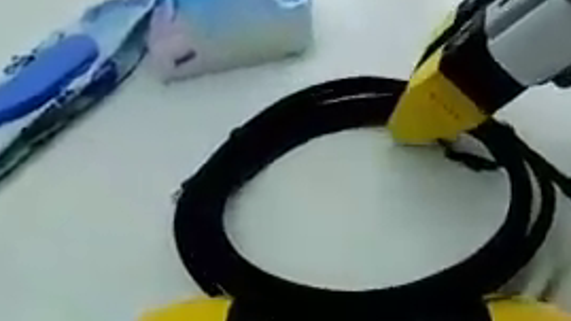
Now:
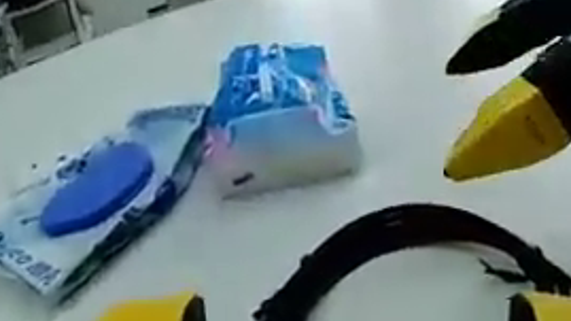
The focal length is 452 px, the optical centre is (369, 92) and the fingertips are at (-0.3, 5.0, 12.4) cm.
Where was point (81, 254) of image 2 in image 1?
[9, 138]
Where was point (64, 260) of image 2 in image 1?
out of view
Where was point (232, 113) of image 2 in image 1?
out of view
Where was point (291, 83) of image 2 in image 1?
out of view
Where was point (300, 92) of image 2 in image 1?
out of view
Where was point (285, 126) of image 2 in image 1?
out of view
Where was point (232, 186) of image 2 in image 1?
[174, 66]
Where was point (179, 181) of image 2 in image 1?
[122, 65]
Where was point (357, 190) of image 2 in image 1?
[303, 72]
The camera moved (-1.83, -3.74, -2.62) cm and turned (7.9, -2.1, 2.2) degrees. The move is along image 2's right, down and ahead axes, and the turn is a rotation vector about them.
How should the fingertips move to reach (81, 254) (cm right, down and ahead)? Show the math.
Same point in image 1: (9, 138)
Lens distortion: too large to triangulate
Depth ≈ 21.9 cm
Right of the camera ≈ -17.3 cm
Down from the camera ≈ 9.7 cm
From the fingertips = (right, down, depth) − fingertips = (-17.3, 9.7, 21.9) − (-0.3, 5.0, 12.4) = (-17.0, 4.7, 9.5) cm
Between the fingers? no
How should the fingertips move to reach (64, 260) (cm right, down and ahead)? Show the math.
Same point in image 1: out of view, so can't triangulate
Depth ≈ 21.4 cm
Right of the camera ≈ -18.5 cm
Down from the camera ≈ 10.2 cm
From the fingertips = (right, down, depth) − fingertips = (-18.5, 10.2, 21.4) − (-0.3, 5.0, 12.4) = (-18.2, 5.2, 9.0) cm
Between the fingers? no
